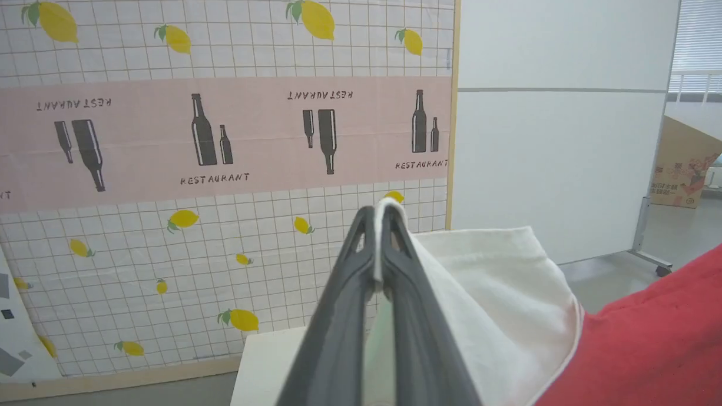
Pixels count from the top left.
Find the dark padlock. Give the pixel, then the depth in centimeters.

no dark padlock visible

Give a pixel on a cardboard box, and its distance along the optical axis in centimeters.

<684, 163>, 206.9 centimeters

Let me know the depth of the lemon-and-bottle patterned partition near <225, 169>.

75.3 centimeters

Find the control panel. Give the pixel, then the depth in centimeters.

no control panel visible

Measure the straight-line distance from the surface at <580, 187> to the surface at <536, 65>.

60.7 centimeters

